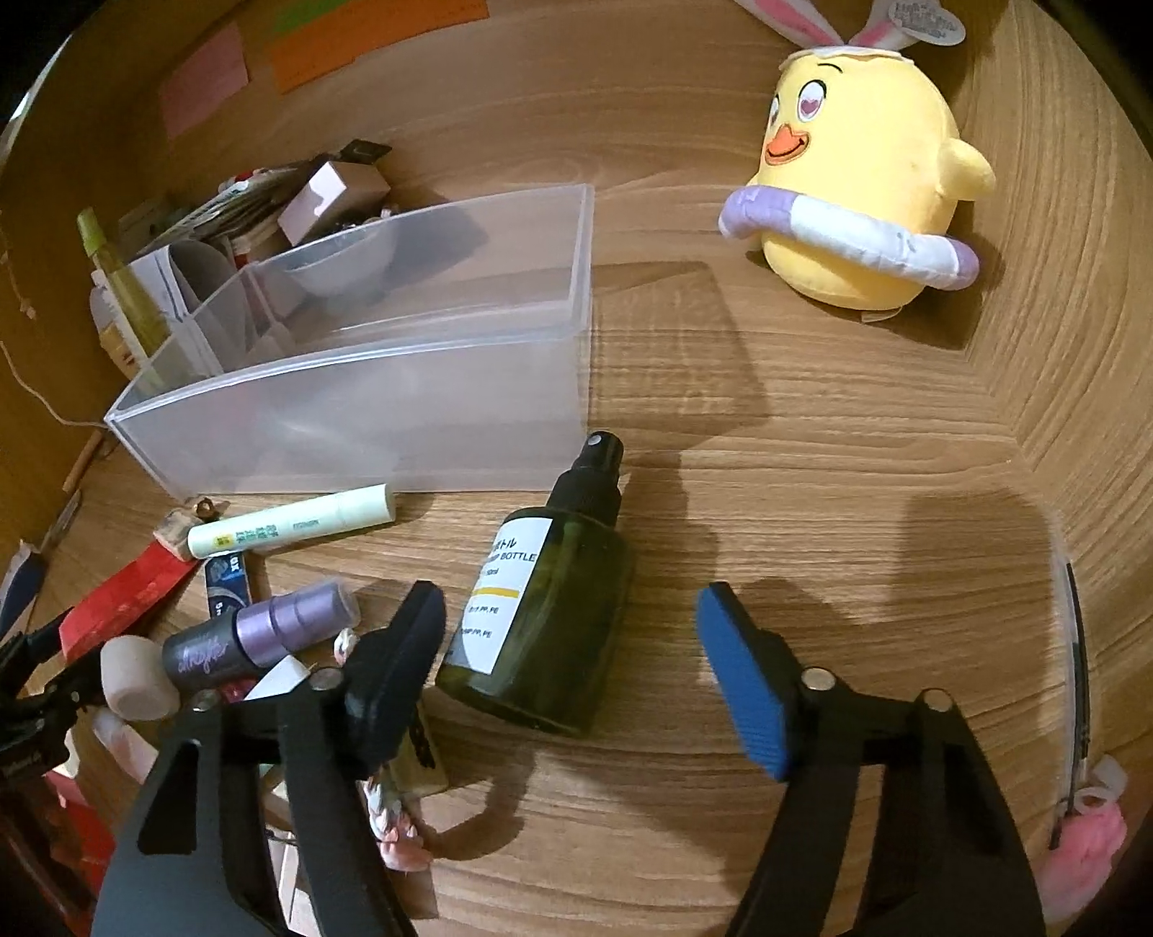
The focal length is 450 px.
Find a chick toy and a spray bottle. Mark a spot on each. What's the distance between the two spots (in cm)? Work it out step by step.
Chick toy: at (858, 181), depth: about 14.3 cm
Spray bottle: at (547, 613), depth: about 9.7 cm
Offset in the image plane: about 22.6 cm
Depth offset = 14.3 - 9.7 = 4.6 cm
Straight-line distance = sqrt(offset in the image plane^2 + depth offset^2) = sqrt(22.6^2 + 4.6^2) = 23.1 cm
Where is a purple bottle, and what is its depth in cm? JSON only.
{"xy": [266, 635], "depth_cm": 12.0}
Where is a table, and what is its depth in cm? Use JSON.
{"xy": [829, 462], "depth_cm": 16.1}
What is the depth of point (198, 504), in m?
0.183
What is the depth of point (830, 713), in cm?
6.1
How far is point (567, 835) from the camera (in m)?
0.093
